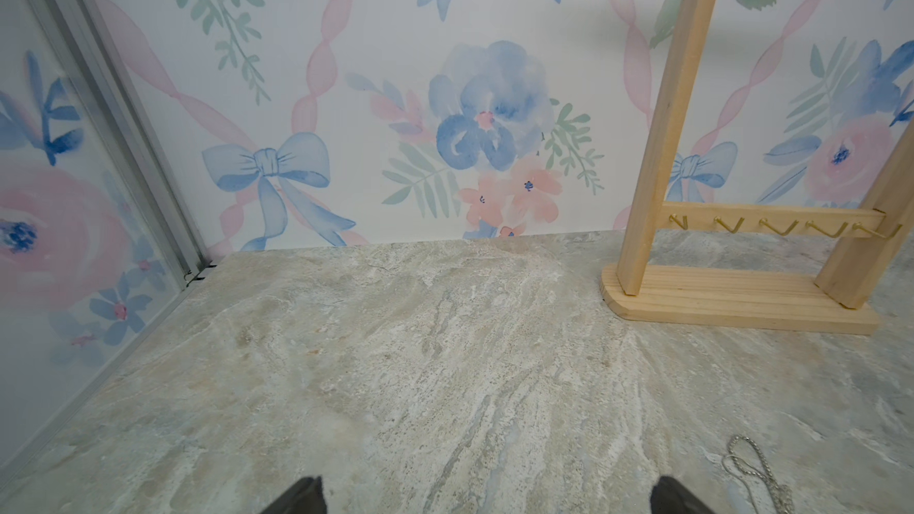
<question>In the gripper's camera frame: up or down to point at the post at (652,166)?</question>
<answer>up</answer>
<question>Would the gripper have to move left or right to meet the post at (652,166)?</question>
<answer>right</answer>
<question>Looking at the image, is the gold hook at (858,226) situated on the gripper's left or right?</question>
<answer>right</answer>
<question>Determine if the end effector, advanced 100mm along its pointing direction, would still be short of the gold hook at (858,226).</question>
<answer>yes</answer>
